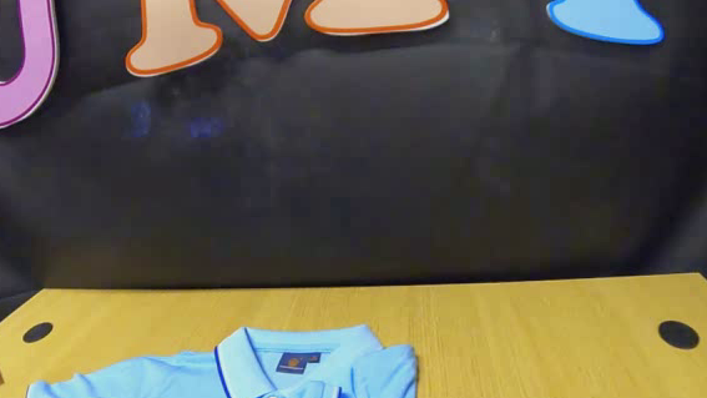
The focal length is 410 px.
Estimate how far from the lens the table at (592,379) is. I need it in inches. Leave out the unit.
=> 11.3
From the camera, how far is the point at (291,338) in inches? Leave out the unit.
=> 15.2
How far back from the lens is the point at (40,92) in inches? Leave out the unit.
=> 14.6
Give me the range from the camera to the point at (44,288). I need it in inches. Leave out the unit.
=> 20.9
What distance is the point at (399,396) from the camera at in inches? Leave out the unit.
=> 11.4
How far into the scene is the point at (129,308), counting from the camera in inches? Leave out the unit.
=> 18.8
